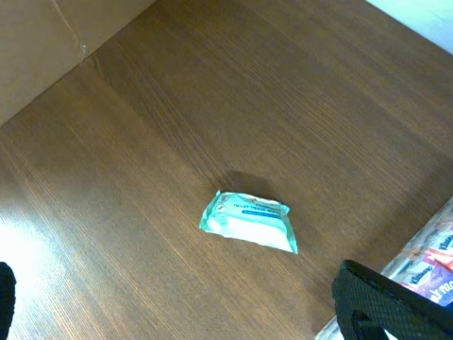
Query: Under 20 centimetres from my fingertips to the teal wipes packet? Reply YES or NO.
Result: NO
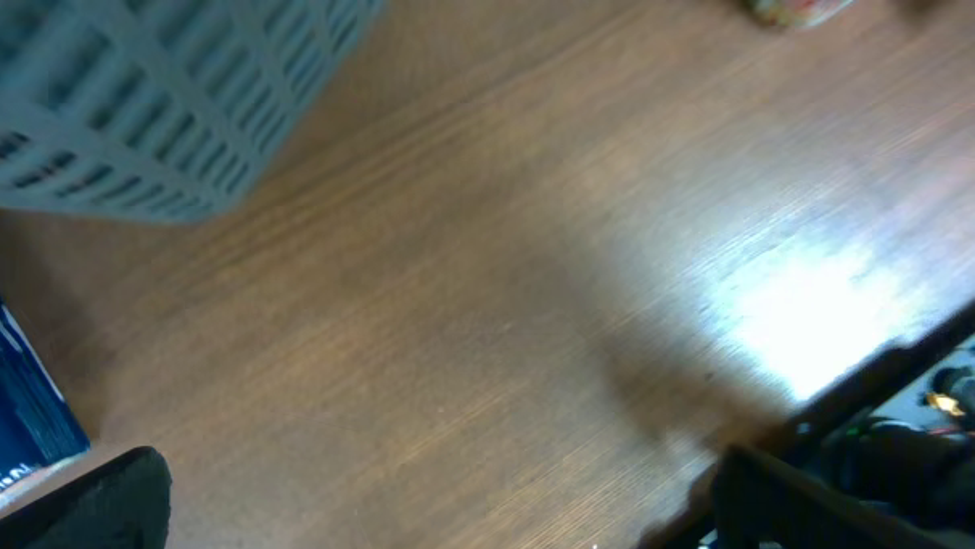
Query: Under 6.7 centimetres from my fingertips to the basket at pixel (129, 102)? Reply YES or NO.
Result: NO
